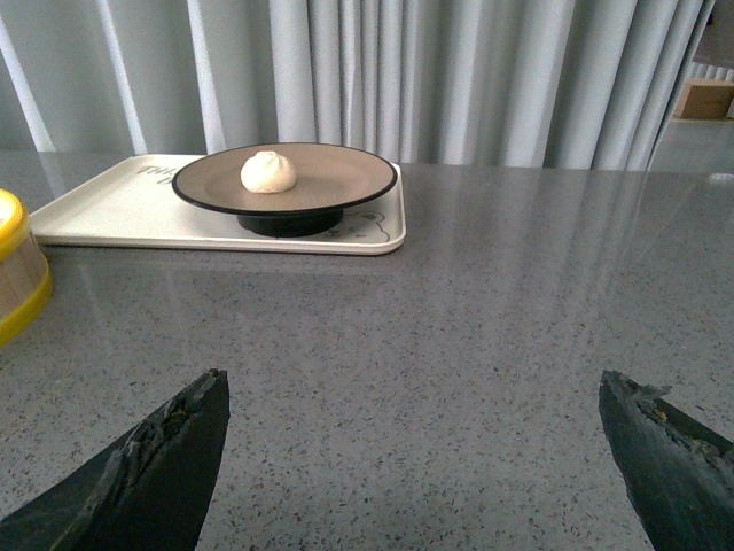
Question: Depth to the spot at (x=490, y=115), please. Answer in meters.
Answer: 0.689

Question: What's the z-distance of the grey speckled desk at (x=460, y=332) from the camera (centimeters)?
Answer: 32.8

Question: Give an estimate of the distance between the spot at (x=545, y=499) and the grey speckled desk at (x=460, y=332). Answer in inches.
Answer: 5.2

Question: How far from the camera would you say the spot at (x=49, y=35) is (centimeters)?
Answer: 65.1

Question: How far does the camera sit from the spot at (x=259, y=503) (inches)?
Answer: 8.3

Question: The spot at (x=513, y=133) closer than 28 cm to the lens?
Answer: no

